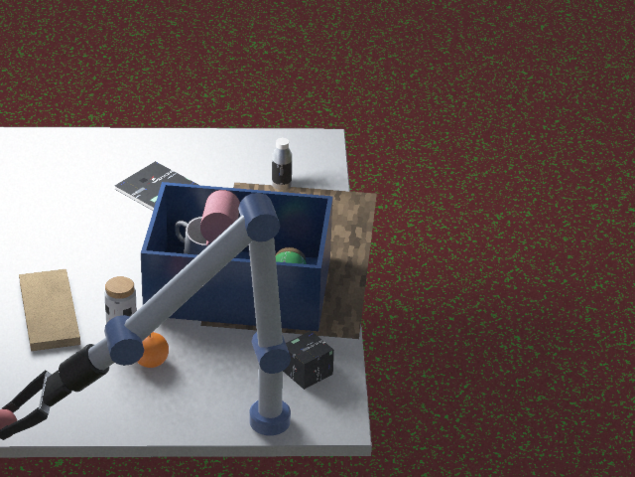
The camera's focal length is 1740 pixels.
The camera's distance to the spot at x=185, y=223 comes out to 3.81 m.
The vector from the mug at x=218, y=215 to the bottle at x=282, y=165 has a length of 0.45 m.
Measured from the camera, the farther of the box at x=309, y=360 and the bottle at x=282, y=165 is the bottle.
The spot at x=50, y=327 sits 3.66 m from the camera.
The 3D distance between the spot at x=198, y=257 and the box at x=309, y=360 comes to 0.48 m.
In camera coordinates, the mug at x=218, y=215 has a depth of 3.66 m.
